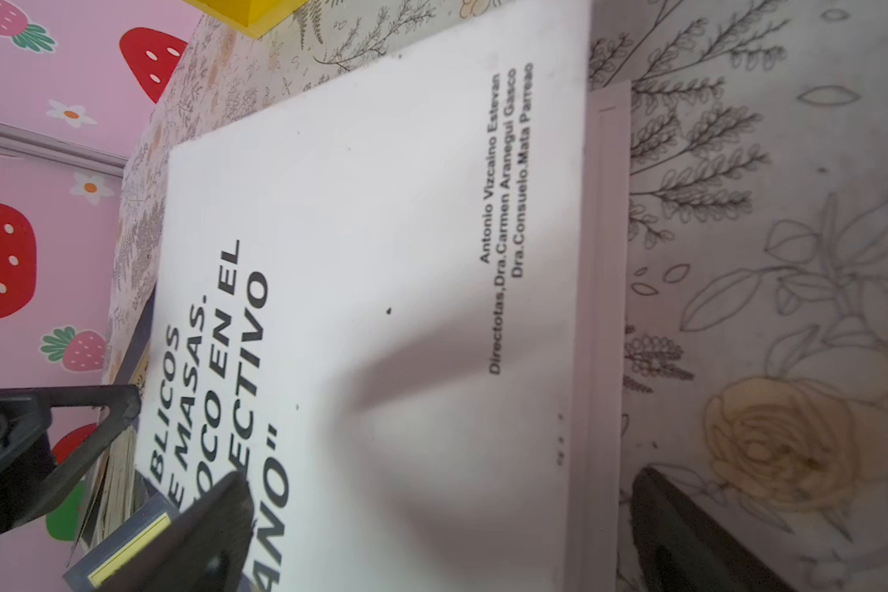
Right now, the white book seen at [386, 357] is 0.035m from the gripper tips.
